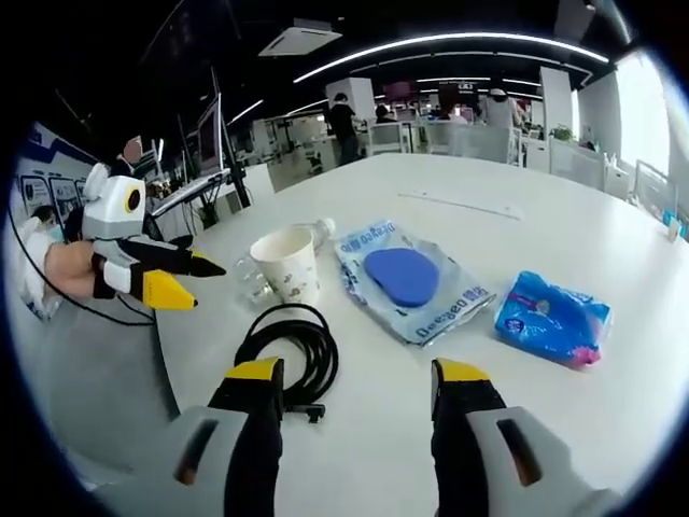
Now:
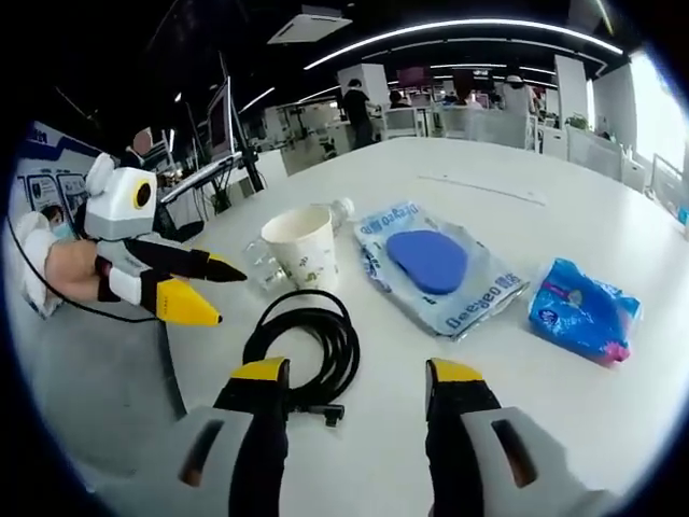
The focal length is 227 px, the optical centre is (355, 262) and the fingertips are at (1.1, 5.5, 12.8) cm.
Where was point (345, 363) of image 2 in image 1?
[325, 369]
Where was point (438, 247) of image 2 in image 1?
[412, 263]
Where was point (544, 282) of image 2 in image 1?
[510, 294]
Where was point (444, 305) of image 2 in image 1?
[415, 316]
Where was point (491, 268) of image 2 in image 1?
[461, 282]
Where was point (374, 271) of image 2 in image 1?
[352, 287]
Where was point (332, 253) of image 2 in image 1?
[313, 270]
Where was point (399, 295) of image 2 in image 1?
[374, 308]
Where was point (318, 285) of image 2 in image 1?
[301, 300]
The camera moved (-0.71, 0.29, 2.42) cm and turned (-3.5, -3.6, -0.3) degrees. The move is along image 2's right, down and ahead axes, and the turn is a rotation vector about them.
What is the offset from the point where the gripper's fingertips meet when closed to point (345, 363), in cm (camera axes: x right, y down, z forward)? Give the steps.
In image 1: (325, 369)
Lens distortion: too large to triangulate
Depth: about 15.5 cm
Right of the camera: about -0.7 cm
Down from the camera: about 7.5 cm
Offset = (right, down, depth) - fingertips = (-0.7, 7.5, 15.5) - (1.1, 5.5, 12.8) = (-1.8, 2.0, 2.7) cm
If I closed now, would that point be between the fingertips? no
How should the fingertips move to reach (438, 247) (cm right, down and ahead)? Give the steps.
In image 1: (412, 263)
Lens distortion: too large to triangulate
Depth: about 24.6 cm
Right of the camera: about 9.5 cm
Down from the camera: about -1.7 cm
Offset = (right, down, depth) - fingertips = (9.5, -1.7, 24.6) - (1.1, 5.5, 12.8) = (8.4, -7.2, 11.8) cm
If I closed now, would that point be between the fingertips? no
